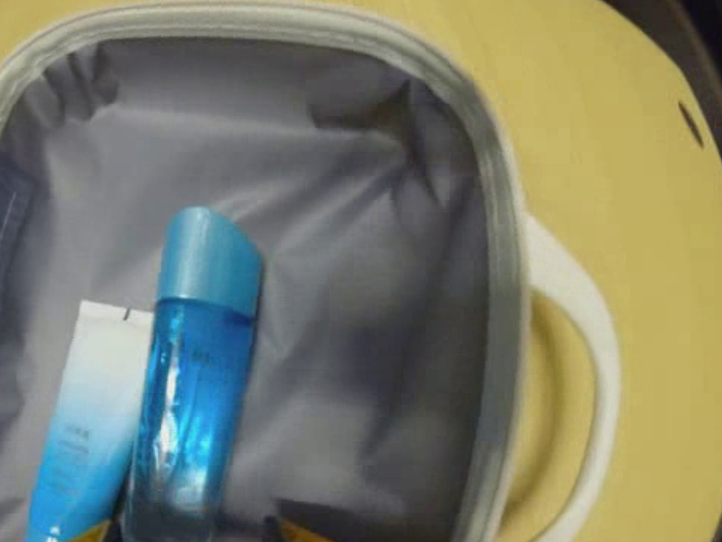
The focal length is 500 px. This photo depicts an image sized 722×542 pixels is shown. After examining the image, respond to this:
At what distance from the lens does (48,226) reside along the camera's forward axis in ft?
0.694

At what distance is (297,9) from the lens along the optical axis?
18.6cm

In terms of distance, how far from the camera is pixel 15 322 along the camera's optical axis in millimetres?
194

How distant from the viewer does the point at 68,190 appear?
0.719 ft

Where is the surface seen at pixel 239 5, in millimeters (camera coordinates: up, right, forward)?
(135, -39, 187)

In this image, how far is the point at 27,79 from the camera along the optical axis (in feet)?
0.627

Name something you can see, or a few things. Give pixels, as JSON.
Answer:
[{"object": "small grey suitcase", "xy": [486, 219]}, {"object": "white-and-blue tube", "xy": [87, 429]}, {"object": "blue bottle", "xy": [185, 399]}]

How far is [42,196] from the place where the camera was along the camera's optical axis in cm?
21.2

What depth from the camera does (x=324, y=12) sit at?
7.30 inches

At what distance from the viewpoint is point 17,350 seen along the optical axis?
19.2cm
